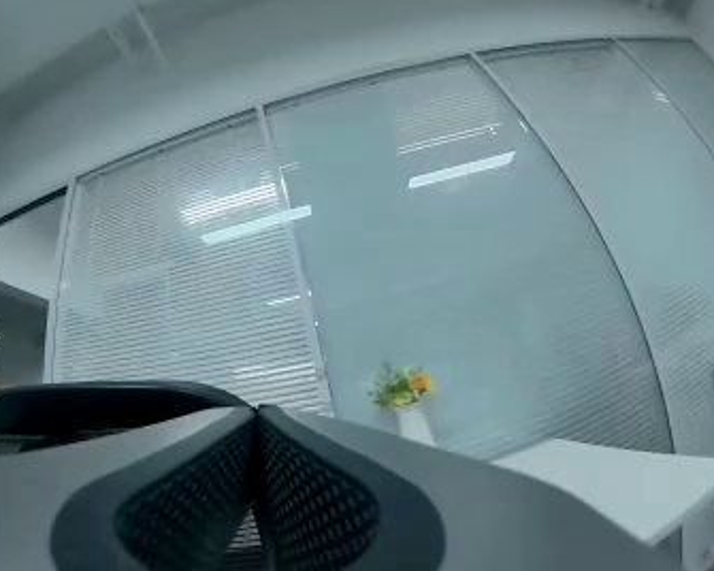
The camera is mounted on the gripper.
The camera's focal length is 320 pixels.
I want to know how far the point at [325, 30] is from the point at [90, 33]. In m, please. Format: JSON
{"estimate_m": 1.504}
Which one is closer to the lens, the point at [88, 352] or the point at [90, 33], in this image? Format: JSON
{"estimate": "point at [88, 352]"}
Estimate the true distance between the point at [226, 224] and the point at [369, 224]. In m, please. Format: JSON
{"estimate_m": 0.524}
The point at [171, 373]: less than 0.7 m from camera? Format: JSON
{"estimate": false}
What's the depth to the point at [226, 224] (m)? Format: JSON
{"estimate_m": 1.113}
